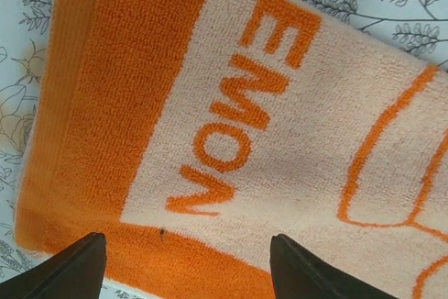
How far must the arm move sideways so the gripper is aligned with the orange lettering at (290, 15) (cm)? Right by 4.1cm
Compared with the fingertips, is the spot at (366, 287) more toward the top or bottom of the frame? Bottom
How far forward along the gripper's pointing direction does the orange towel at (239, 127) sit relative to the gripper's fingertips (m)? 0.055m
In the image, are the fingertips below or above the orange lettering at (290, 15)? Below
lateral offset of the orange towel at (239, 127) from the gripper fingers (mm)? Right by 23mm
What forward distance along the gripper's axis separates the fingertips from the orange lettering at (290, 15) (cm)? 7.4cm
